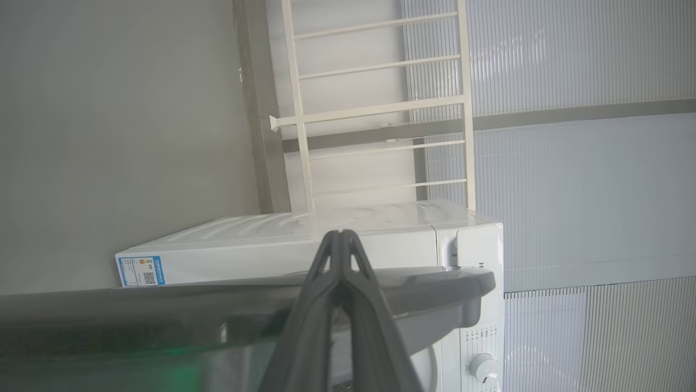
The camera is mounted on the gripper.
- How far is the machine seen at [304, 256] from me, looking through this camera?
1) 1036 mm 2) 475 mm
- 2
- I'd like the distance from the camera to the point at [598, 264].
1) 1166 mm 2) 602 mm
- 1
- Guess how far the point at [418, 166] is from the lens.
1) 1150 mm 2) 647 mm
- 1
- Who's farther from the camera here, the point at [149, 243] or the point at [510, 251]?
1) the point at [510, 251] 2) the point at [149, 243]
- 1
- So how far away from us is the point at [137, 135] in this picture?
1) 1234 mm 2) 4916 mm 3) 2463 mm 4) 618 mm
- 4
- Tell me the distance from the camera to the point at [408, 32].
1) 1075 mm 2) 2962 mm 3) 4917 mm 4) 1784 mm
- 1
- Range to the point at [539, 194]?
1) 1732 mm 2) 1149 mm
- 2
